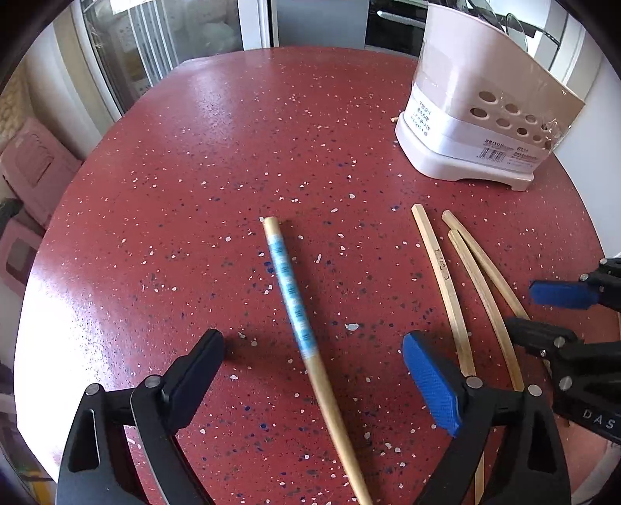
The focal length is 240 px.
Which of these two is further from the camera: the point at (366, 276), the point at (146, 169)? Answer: the point at (146, 169)
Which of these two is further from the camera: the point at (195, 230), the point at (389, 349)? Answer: the point at (195, 230)
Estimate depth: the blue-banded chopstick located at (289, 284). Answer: about 11.1 cm
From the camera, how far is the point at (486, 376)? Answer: about 9.3 cm
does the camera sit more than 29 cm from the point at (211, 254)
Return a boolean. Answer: false
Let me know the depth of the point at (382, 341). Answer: about 10.4 cm
